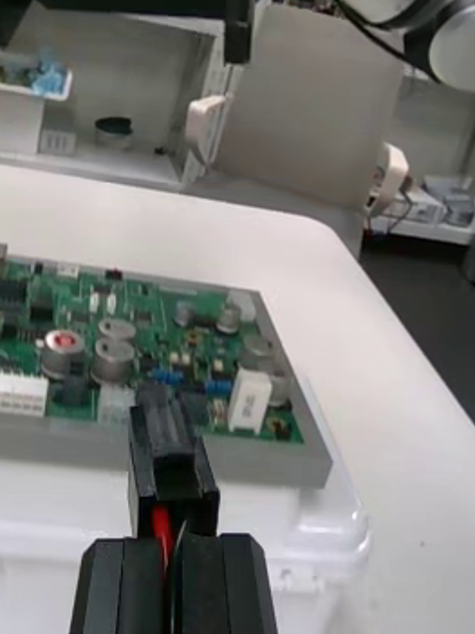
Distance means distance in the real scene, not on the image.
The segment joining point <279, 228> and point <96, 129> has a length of 193.9 centimeters.
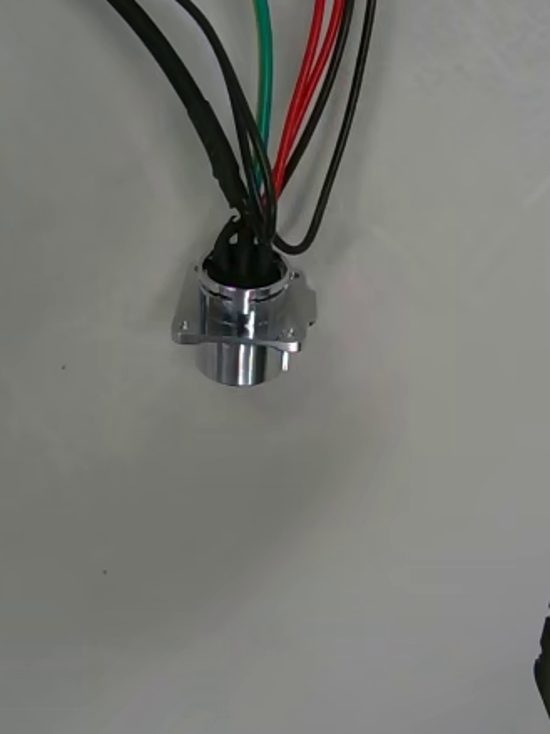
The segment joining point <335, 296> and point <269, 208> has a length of 3.4 centimeters.
